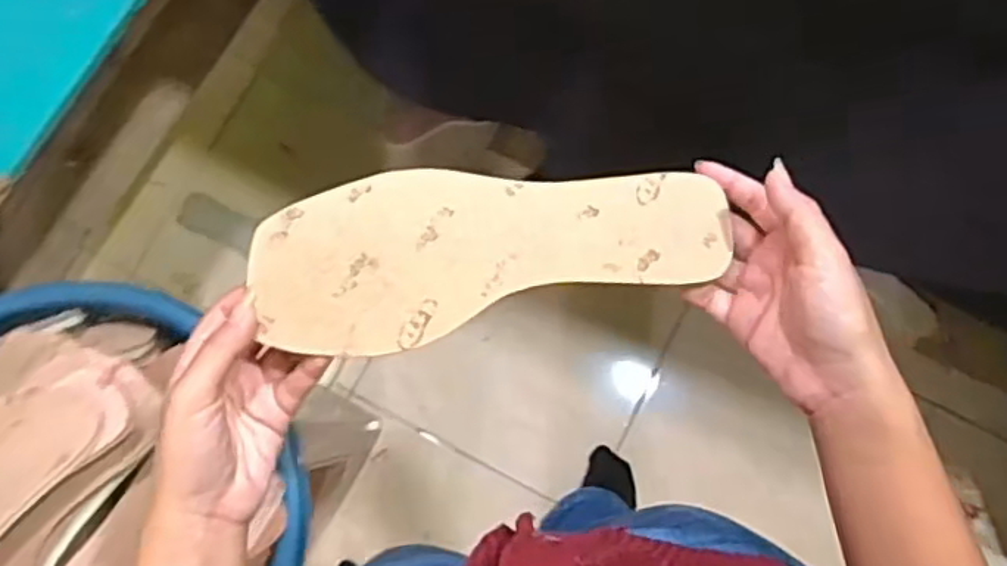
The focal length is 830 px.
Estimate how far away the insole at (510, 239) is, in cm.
41.6
